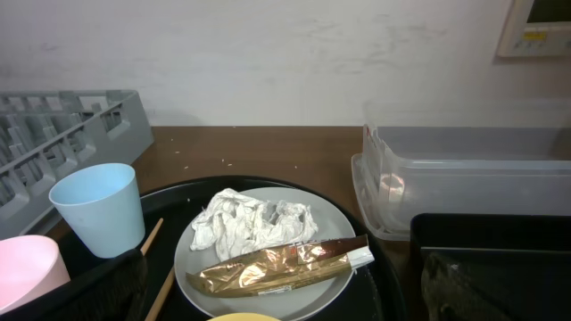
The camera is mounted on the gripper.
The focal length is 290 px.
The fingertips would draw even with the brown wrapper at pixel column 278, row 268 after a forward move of 12.5 centimeters.
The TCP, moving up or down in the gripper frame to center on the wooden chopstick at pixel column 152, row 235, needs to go 15.0 centimeters down.
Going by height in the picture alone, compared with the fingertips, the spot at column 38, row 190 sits higher.
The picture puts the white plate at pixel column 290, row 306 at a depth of 25.8 centimeters.
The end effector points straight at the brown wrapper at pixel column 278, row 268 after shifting 0.4 centimeters to the left and 12.7 centimeters down.
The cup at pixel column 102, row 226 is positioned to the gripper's left.
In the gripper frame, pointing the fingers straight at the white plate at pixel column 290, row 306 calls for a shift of 0.6 centimeters to the right and 15.6 centimeters down.
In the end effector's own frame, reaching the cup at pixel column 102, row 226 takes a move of 17.9 centimeters to the left, 10.6 centimeters down and 15.7 centimeters forward.
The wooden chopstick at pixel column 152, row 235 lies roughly 29.1 centimeters from the fingertips.
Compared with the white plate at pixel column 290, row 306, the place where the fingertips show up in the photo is higher.
